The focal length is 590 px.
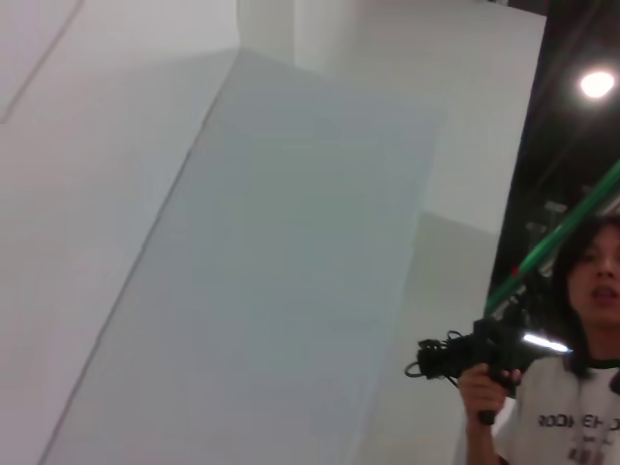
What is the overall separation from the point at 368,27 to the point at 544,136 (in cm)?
197.3

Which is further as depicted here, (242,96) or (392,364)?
(392,364)

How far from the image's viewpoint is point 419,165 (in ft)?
3.115

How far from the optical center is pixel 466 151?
6.666ft

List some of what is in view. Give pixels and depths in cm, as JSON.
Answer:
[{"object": "person", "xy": [572, 387], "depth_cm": 102.3}]

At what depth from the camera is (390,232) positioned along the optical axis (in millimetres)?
898

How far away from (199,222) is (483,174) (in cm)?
135.7

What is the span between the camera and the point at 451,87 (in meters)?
2.145

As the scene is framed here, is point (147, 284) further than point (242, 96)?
No

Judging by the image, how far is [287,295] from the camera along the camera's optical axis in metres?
0.846

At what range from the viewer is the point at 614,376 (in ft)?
3.220

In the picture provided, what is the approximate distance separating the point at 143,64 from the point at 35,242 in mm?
253

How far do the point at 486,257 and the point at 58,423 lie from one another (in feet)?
4.684

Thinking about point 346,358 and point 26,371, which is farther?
point 346,358

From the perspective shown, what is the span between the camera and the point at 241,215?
0.894m

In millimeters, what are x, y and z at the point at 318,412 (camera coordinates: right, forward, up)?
(19, 782, -234)

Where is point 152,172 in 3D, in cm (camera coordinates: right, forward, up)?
(-21.1, 82.6, 8.7)

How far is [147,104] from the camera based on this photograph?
2.467 feet
